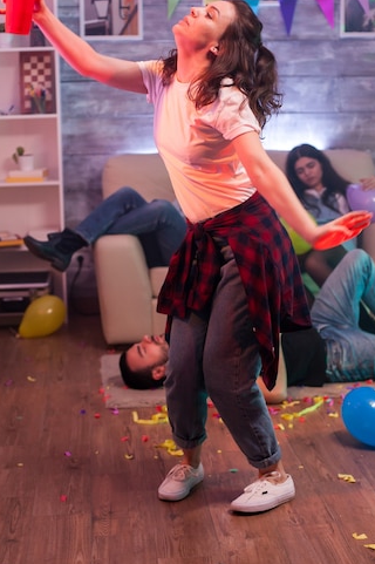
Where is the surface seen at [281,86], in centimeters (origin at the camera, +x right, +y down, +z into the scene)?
(50, -104, 532)

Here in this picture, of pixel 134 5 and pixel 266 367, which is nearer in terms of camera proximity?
pixel 266 367

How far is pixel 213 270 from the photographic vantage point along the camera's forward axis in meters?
2.53

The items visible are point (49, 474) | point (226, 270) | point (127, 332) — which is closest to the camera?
point (226, 270)

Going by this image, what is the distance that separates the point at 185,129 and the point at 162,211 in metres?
2.17

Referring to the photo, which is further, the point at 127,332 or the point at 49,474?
the point at 127,332

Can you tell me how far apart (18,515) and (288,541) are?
2.39ft

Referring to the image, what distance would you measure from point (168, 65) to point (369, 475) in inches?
52.1

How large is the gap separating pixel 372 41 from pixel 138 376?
99.7 inches

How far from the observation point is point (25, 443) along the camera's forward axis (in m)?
3.30

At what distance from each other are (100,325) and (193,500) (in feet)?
7.94

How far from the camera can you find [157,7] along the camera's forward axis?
5.22 m

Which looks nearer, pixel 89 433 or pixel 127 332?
pixel 89 433

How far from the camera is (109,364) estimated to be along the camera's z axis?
4301mm

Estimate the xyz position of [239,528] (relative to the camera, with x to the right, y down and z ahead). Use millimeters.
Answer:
(134, 633, 2599)

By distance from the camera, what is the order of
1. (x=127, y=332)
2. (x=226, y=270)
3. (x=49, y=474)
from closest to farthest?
(x=226, y=270) < (x=49, y=474) < (x=127, y=332)

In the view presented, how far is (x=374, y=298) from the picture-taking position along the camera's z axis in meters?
3.93

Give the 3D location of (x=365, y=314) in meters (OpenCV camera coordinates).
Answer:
(0.72, 0.13, 4.07)

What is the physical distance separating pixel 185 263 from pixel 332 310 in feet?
4.77

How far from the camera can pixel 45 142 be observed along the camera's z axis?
17.4 feet

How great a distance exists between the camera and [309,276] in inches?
183

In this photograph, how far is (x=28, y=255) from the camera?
538cm

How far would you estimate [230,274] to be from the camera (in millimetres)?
2506
